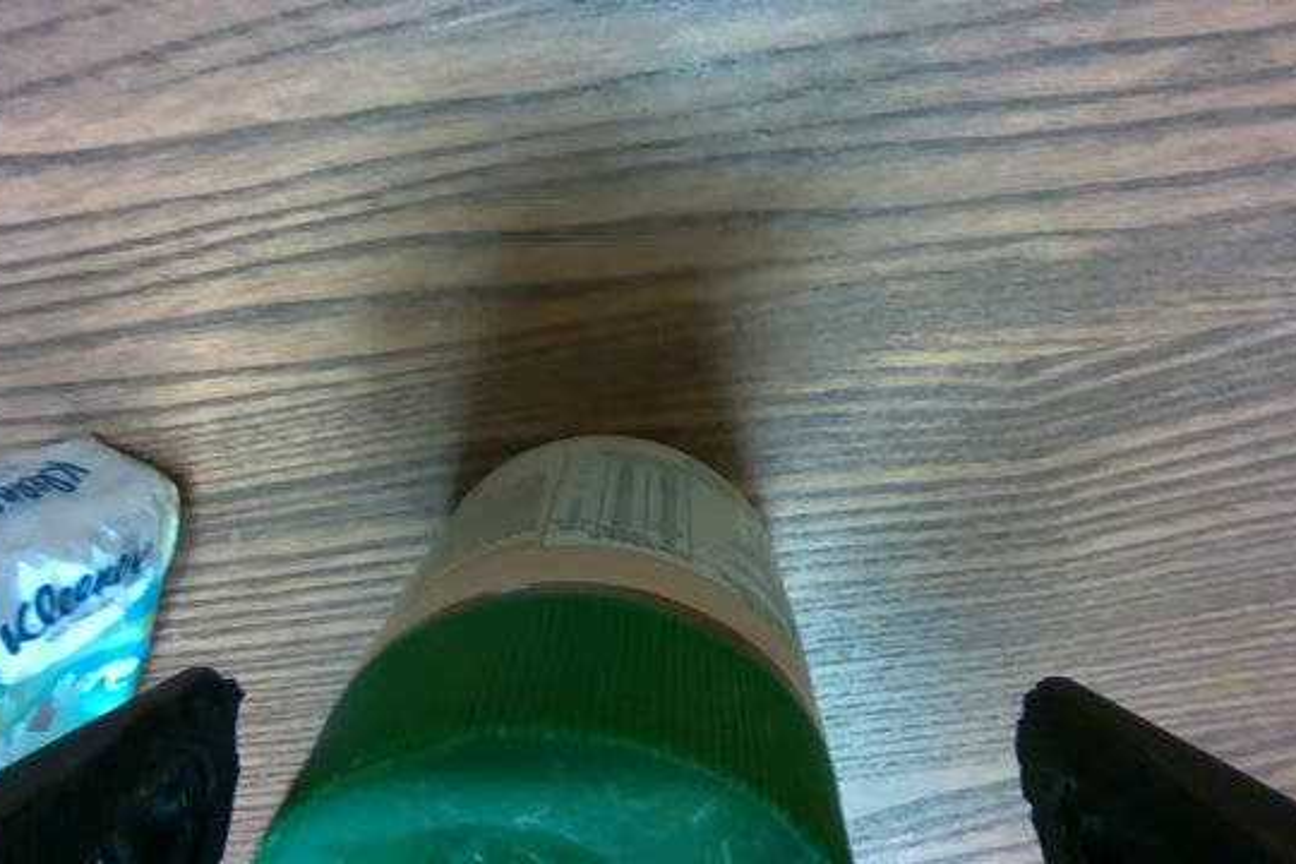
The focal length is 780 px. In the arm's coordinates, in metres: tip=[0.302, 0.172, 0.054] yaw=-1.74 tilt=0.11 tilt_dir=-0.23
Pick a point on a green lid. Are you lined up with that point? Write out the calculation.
Green lid: at (584, 697)
Spot straight below the gripper: (647, 508)
Error right in the image: about -0.006 m
Error up in the image: about 0.014 m, ignoring height (the point only appears below the landing spot because of the viewpoint)
Image right, in the arm's axes = (cos(yaw), sin(yaw)) = (cos(-1.74), sin(-1.74)) = (-0.168, -0.986)
Image up, in the arm's axes = (-sin(yaw), cos(yaw)) = (0.986, -0.168)
Move = error right * image right + error up * image up = -0.006 * (-0.168, -0.986) + 0.014 * (0.986, -0.168) = (0.015, 0.004) m
New position = tip + move = (0.302, 0.172) + (0.015, 0.004) = (0.317, 0.176) m
Length of the move = sqrt(0.015^2 + 0.004^2) = 0.016 m
Lined up (within 0.02 m)? 0.016 < 0.02, so yes
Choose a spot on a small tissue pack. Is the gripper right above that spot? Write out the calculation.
Small tissue pack: at (8, 598)
Spot straight below the gripper: (647, 508)
Error right in the image: about -0.095 m
Error up in the image: about 0.003 m
Image right, in the arm's axes = (cos(yaw), sin(yaw)) = (cos(-1.74), sin(-1.74)) = (-0.168, -0.986)
Image up, in the arm's axes = (-sin(yaw), cos(yaw)) = (0.986, -0.168)
Move = error right * image right + error up * image up = -0.095 * (-0.168, -0.986) + 0.003 * (0.986, -0.168) = (0.019, 0.093) m
New position = tip + move = (0.302, 0.172) + (0.019, 0.093) = (0.321, 0.265) m
Length of the move = sqrt(0.019^2 + 0.093^2) = 0.095 m
Lined up (within 0.02 m)? 0.095 >= 0.02, so no
